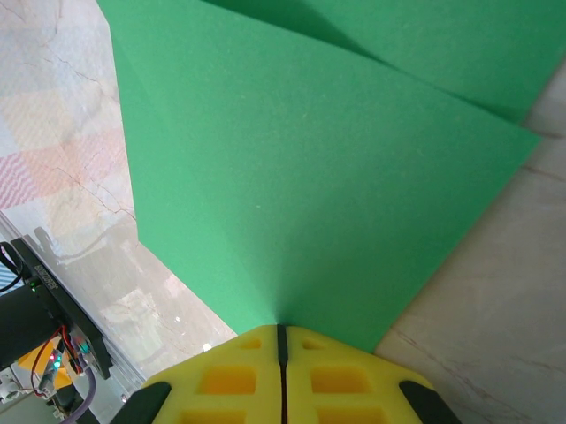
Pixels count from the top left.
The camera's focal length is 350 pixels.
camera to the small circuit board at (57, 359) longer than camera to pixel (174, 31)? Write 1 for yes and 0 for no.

1

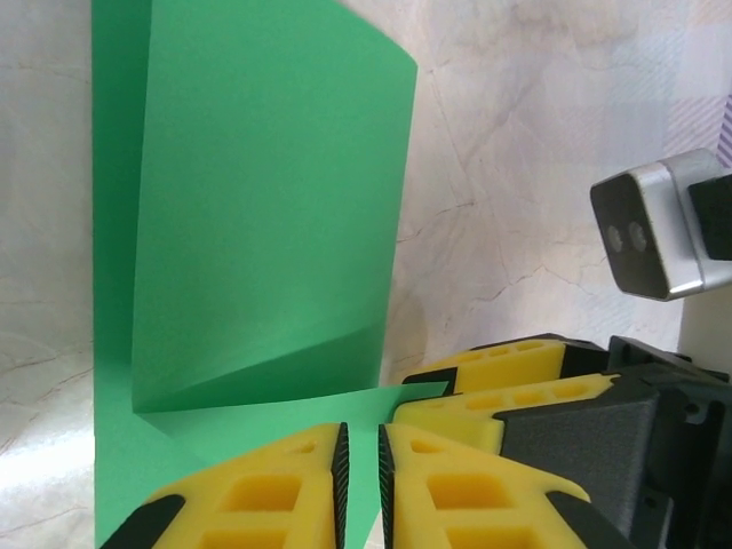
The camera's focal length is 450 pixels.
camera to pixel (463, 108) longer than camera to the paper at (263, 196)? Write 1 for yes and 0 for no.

1

